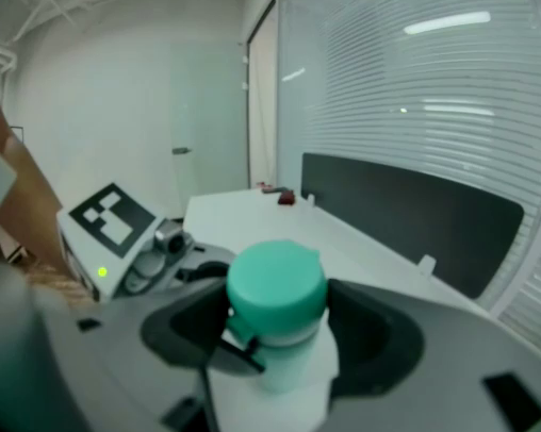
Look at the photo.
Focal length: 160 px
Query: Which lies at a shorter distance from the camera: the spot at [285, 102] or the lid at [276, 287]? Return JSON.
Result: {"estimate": "lid at [276, 287]"}
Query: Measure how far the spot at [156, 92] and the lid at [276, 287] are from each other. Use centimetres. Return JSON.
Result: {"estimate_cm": 227.6}
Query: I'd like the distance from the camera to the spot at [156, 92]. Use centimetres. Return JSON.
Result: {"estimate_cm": 128.0}
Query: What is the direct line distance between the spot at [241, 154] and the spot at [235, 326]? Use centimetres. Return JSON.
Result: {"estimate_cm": 202.1}
